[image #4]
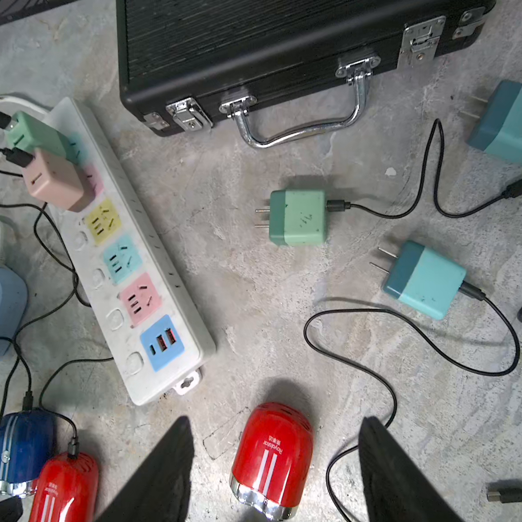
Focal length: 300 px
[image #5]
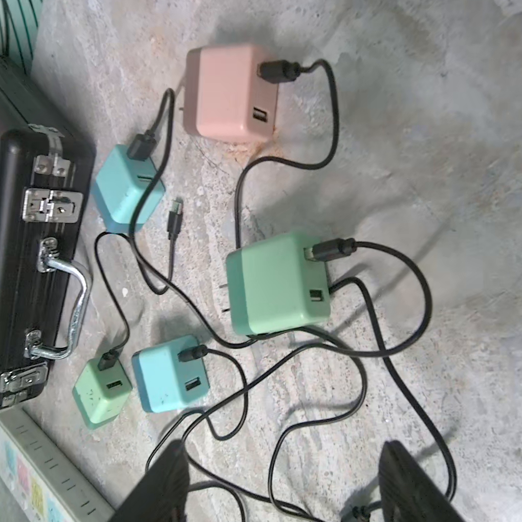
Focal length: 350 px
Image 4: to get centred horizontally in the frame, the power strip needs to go right.
